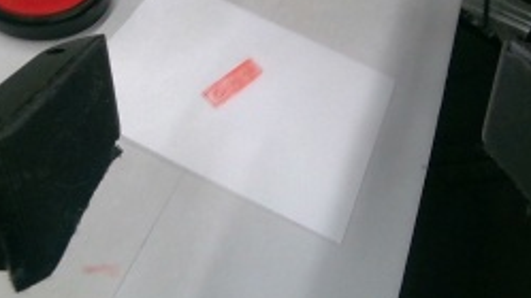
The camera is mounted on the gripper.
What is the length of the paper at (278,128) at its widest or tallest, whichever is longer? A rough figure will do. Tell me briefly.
Estimated 146 mm.
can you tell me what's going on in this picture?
a white sheet of paper with a red stamped mark on it lies on a pale surface. there's a red and black object in the top left corner and a faint red smudge near the bottom left. dark gripper parts show at the left and right edges.
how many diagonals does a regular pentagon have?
five
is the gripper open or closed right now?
it's open
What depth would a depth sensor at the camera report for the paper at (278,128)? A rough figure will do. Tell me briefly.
Looks like 234 mm.
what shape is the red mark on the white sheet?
a narrow rectangle
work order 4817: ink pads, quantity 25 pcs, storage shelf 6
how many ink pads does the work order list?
it lists 25 pcs of ink pads.
